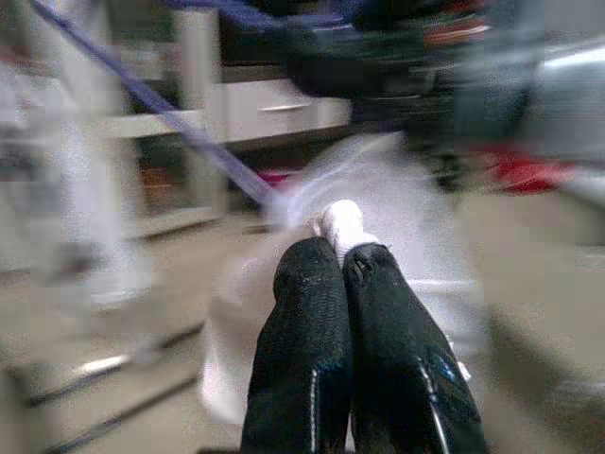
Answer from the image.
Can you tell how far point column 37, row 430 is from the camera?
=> 82.7cm
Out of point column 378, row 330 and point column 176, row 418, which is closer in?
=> point column 378, row 330
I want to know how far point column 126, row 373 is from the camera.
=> 91.9cm
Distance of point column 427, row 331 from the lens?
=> 6.4cm
